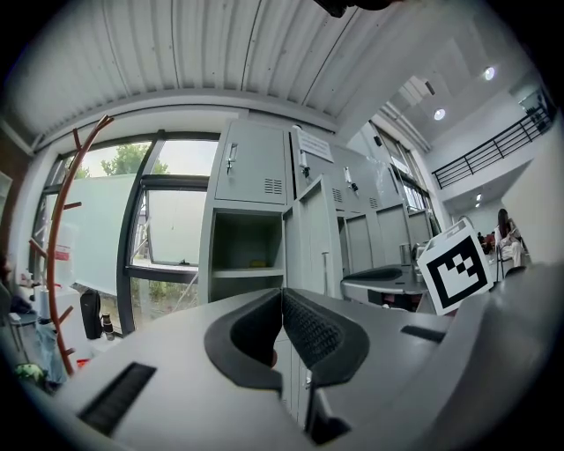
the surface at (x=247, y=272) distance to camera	0.41 m
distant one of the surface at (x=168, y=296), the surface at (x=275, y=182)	the surface at (x=168, y=296)
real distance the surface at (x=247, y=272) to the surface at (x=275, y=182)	0.35 m
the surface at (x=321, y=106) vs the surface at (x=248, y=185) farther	the surface at (x=321, y=106)
